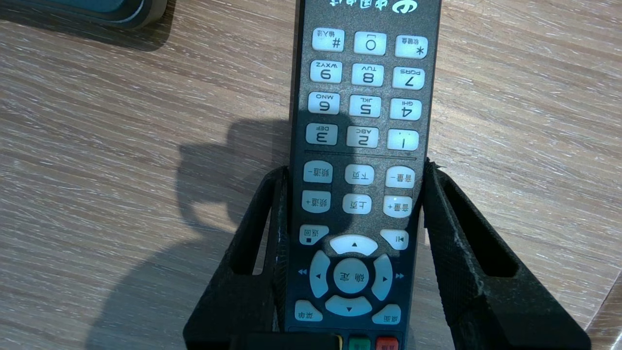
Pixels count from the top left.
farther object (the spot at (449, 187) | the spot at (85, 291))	The spot at (85, 291).
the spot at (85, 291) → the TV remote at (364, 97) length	14.0 centimeters.
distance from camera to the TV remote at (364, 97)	10.8 centimeters.
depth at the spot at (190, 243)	13.1 centimeters.
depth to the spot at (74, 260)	13.1 centimeters.
